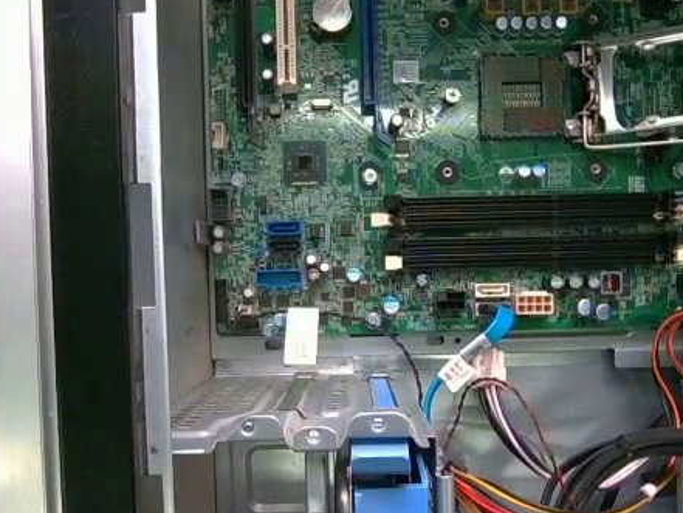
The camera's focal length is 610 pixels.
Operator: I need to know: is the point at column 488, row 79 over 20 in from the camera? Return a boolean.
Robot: false
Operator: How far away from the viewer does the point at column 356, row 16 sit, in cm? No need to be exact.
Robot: approx. 31 cm
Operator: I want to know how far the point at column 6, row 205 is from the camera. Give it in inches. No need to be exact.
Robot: approx. 13 in
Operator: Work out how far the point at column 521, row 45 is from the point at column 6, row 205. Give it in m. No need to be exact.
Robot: approx. 0.28 m
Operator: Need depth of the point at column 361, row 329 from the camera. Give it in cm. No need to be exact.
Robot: approx. 31 cm
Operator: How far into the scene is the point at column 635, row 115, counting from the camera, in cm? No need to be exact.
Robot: approx. 31 cm
